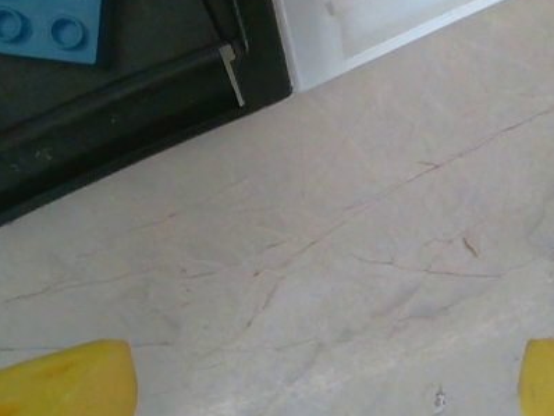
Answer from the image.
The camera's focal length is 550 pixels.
So how far away from us is the spot at x=174, y=91 in this picture (m)? Answer: 0.145
Compute the depth of the spot at x=341, y=326 in camera coordinates. Report lengths in m. Answer: 0.204
Say how far the spot at x=59, y=408 is from the spot at x=397, y=144. Report lengths in m. Answer: 0.150
Depth to the spot at x=400, y=260, please. Report lengths in m. Answer: 0.203
How big is the depth gap between the spot at x=485, y=134 and the spot at x=59, y=408 (m)? Answer: 0.126
Where along the depth axis is the spot at x=173, y=401, counting from the camera (m)? Answer: 0.201
